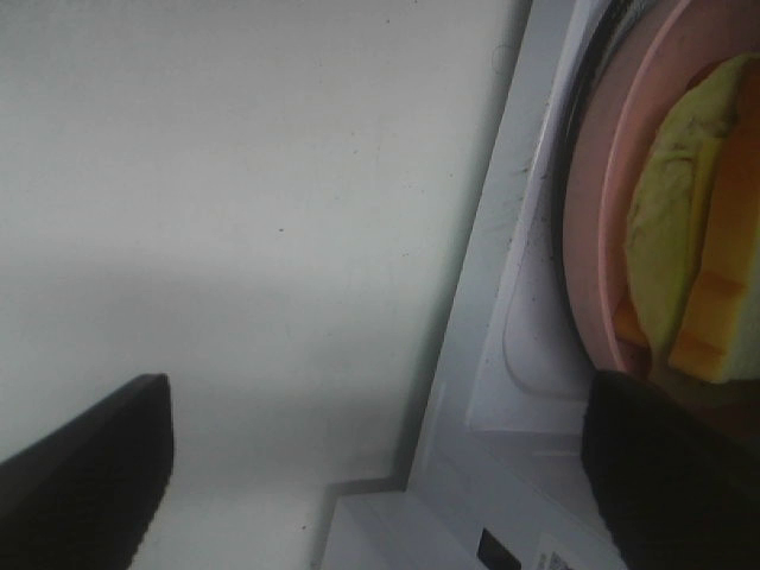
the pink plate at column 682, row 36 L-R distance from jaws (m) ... 0.125 right
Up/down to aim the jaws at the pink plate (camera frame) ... up
